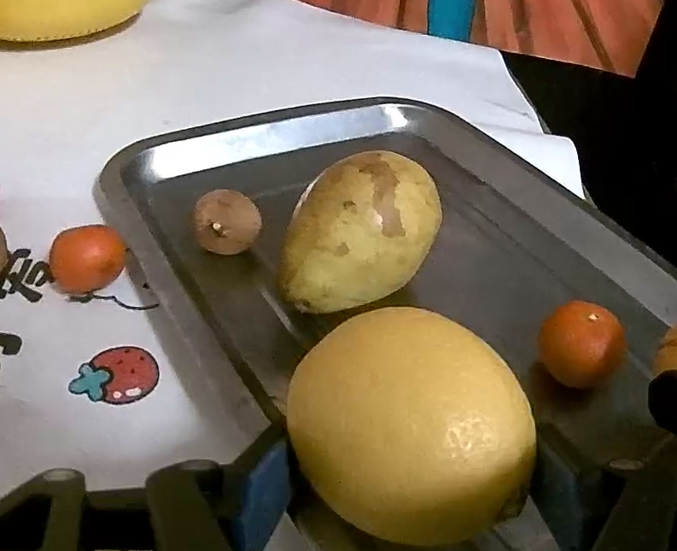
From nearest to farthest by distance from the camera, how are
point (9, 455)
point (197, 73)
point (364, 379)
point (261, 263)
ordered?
point (364, 379), point (9, 455), point (261, 263), point (197, 73)

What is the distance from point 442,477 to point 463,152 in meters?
0.251

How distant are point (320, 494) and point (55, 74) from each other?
0.366 meters

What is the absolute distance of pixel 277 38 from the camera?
0.488 metres

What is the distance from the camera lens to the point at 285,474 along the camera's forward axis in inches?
5.39

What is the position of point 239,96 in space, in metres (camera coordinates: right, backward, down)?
(-0.065, -0.392, -0.114)

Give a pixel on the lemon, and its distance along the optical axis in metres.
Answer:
[411,426], 0.127 metres

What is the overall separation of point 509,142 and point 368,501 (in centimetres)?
29.9

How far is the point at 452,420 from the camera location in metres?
0.127

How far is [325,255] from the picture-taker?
216 mm

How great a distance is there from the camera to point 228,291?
243 millimetres

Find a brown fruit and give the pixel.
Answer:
(227,221)

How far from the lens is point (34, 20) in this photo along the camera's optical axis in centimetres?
39.1

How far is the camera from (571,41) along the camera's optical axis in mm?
851

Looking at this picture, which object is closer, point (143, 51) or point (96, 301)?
point (96, 301)

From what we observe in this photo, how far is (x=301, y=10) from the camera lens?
1.830 ft

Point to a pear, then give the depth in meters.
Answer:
[359, 231], 0.215 meters

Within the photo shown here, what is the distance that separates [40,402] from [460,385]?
13.8 centimetres

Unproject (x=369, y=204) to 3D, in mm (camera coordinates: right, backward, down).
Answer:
(10, -216, -24)

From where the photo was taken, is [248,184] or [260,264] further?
[248,184]
